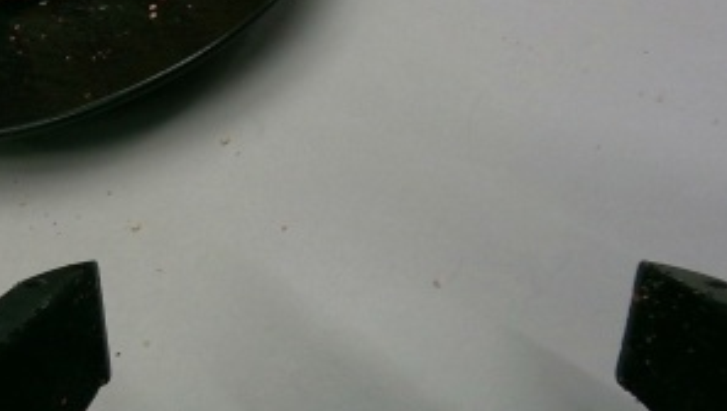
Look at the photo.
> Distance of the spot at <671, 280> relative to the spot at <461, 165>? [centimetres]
approximately 7.9 centimeters
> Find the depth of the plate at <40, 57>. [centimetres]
approximately 19.0 centimeters
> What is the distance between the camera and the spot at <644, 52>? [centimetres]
approximately 17.6 centimeters
